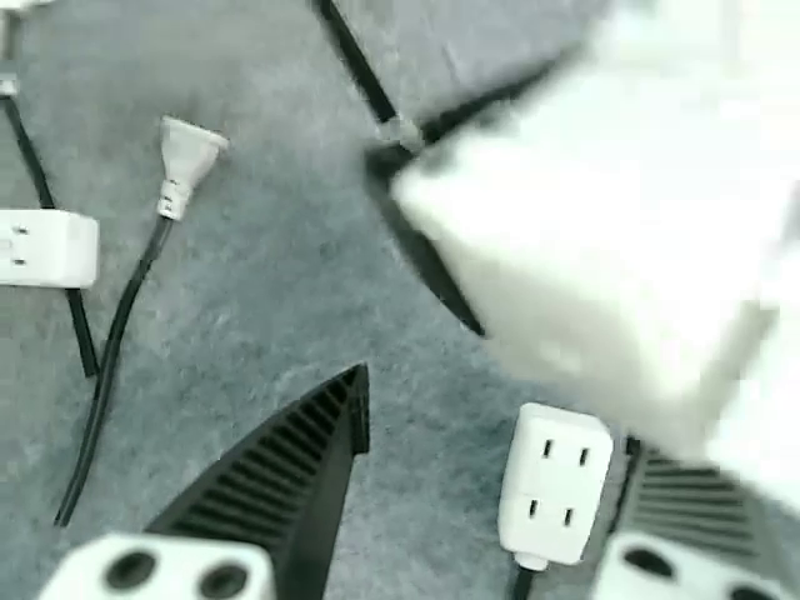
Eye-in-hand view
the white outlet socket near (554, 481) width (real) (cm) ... 3.1
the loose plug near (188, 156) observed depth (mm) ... 221
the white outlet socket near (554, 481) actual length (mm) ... 54
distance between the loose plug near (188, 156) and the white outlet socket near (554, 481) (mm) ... 180
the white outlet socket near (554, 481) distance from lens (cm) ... 18.3
